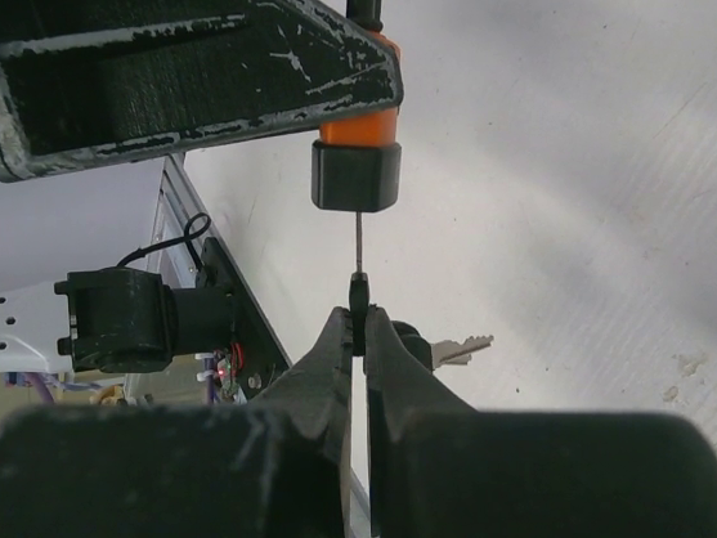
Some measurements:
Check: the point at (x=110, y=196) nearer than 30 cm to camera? No.
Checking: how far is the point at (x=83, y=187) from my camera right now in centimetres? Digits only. 66.1
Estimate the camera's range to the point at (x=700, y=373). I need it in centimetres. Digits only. 17.1
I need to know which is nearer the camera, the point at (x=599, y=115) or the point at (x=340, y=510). point at (x=340, y=510)
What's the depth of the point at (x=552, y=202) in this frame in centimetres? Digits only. 21.5
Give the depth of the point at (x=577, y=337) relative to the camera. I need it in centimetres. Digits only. 20.8
